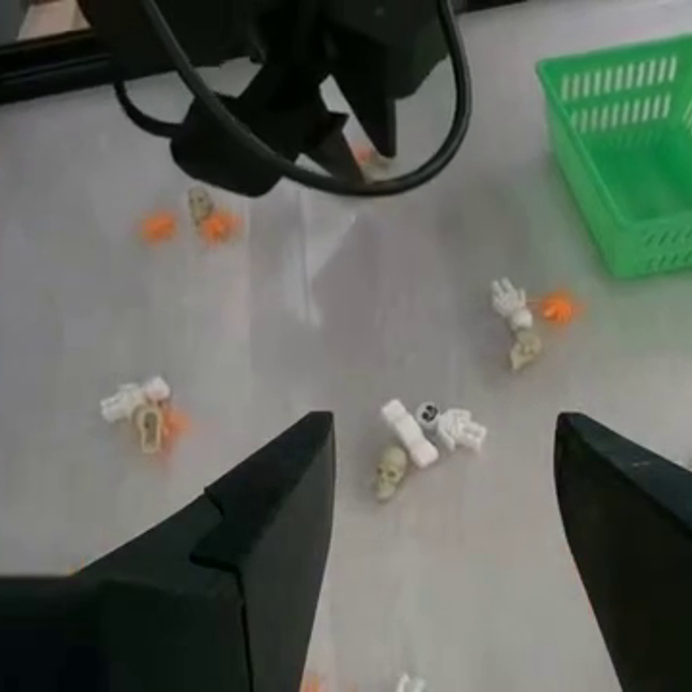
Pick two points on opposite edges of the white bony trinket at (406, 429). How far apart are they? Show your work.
True size ≈ 3.4 cm
Edges: (388, 404), (430, 462)
Size in the image = √((430 - 388)² + (462 - 404)²) = 72 px
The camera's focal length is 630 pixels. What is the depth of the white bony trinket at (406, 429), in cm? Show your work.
Distance = focal length · true size / size in the image = 630 · 3.4 / 72 = 29.8 cm
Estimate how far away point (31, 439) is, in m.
0.334
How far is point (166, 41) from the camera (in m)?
0.219
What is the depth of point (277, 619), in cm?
7.0
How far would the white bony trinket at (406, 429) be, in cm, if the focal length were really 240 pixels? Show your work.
Distance = focal length · true size / size in the image = 240 · 3.4 / 72 = 11.3 cm
